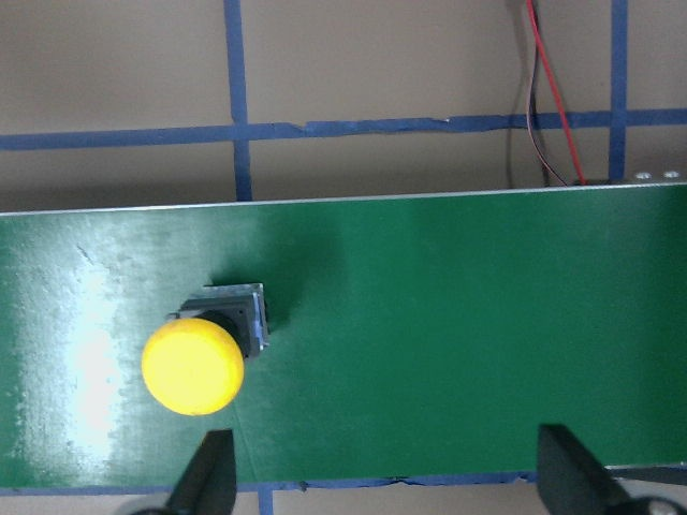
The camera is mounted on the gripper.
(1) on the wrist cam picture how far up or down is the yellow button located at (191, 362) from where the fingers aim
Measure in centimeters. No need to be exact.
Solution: Offset is 1 cm up.
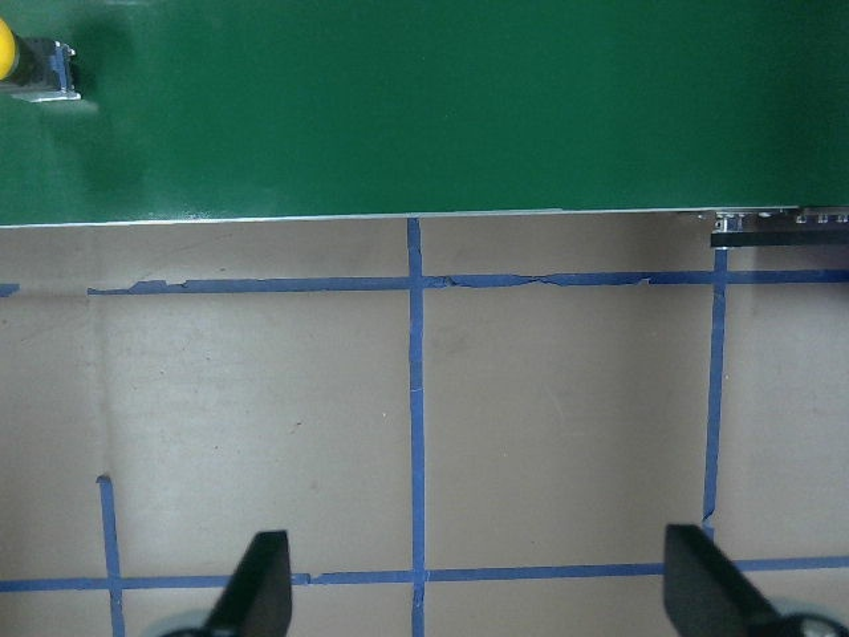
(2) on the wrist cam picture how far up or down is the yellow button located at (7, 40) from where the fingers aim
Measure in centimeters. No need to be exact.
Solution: Offset is 19 cm up.
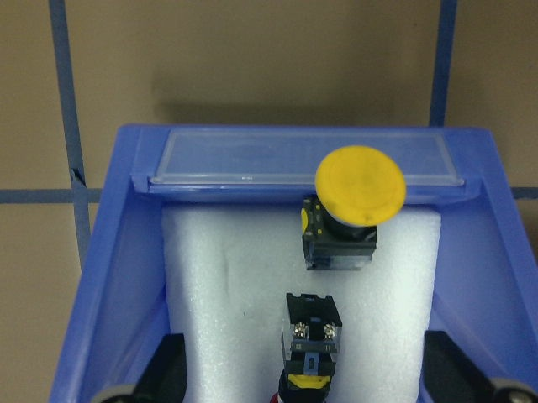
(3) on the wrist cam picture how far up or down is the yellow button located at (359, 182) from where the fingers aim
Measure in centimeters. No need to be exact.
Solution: Offset is 7 cm up.
